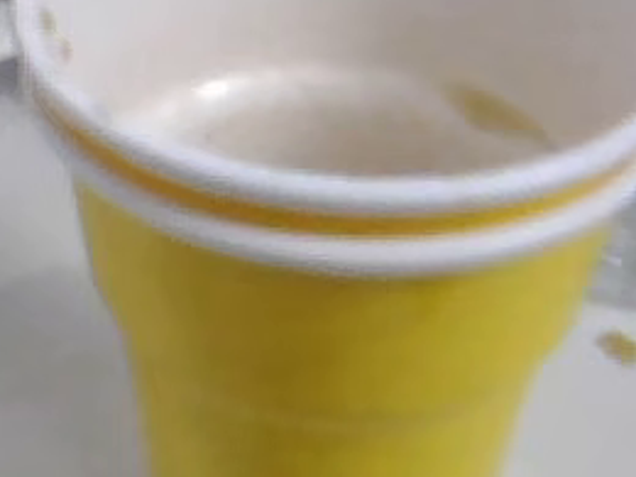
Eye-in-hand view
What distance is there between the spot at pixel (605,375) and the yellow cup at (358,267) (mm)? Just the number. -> 112
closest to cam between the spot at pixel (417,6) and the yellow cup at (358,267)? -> yellow cup at (358,267)
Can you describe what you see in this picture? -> A blurry close-up shows two stacked yellow cups with white rims and brownish stains inside, on a pale surface.
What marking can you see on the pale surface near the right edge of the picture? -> a brownish spot
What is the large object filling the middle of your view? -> stacked yellow cups
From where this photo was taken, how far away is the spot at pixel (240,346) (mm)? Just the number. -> 118
